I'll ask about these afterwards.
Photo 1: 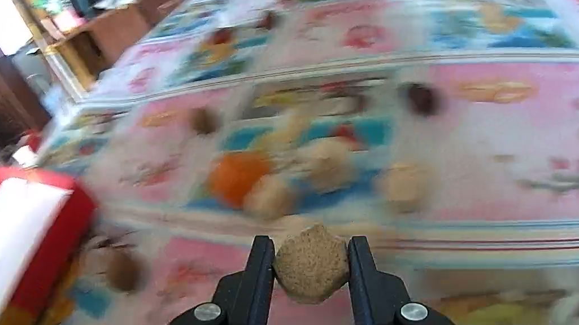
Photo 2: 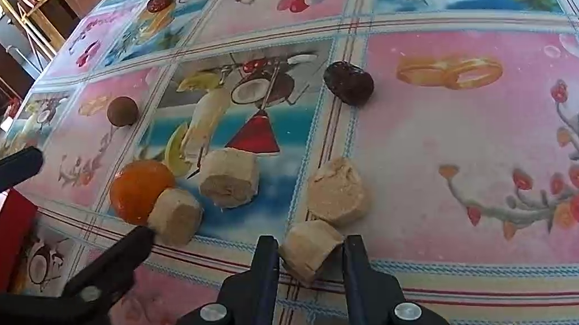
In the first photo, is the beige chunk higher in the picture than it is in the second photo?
No.

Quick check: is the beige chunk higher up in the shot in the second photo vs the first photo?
Yes.

